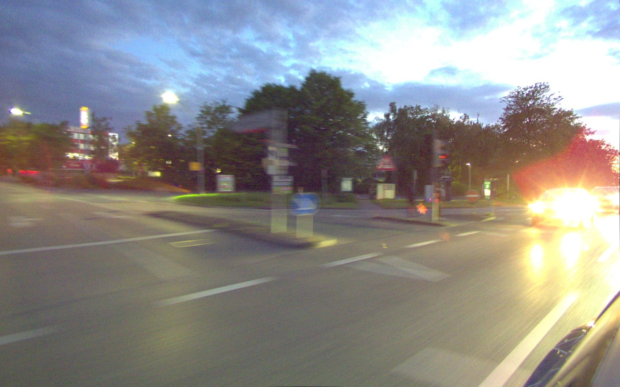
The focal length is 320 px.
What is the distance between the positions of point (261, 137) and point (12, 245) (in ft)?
79.6

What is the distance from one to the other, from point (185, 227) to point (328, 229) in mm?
5236

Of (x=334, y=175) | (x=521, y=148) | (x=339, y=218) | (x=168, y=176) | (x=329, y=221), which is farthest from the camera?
(x=521, y=148)

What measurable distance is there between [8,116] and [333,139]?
8566 centimetres

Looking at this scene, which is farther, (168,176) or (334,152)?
(168,176)

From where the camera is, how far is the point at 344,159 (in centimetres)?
3187

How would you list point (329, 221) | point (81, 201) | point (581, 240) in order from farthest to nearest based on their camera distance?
point (81, 201)
point (329, 221)
point (581, 240)

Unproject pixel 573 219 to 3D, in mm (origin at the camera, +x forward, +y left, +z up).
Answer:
(12124, -10124, -1089)

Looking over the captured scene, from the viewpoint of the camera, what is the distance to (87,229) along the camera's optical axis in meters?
11.5

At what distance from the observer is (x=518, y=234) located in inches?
399

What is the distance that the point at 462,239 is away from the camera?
9.33 m

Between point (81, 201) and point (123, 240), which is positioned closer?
point (123, 240)

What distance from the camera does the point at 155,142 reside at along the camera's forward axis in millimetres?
39911

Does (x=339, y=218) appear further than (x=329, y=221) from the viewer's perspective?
Yes

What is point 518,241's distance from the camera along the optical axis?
8813 mm

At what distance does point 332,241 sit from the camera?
8937 mm

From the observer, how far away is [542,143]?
46.5 m

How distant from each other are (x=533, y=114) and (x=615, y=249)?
49789mm

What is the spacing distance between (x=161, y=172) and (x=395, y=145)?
36.5 m

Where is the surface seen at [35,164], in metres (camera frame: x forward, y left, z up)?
(40.53, 34.20, 3.01)

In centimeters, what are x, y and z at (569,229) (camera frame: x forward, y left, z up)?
(1111, -914, -133)

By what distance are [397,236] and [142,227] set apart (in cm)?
912

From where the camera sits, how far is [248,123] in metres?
10.8
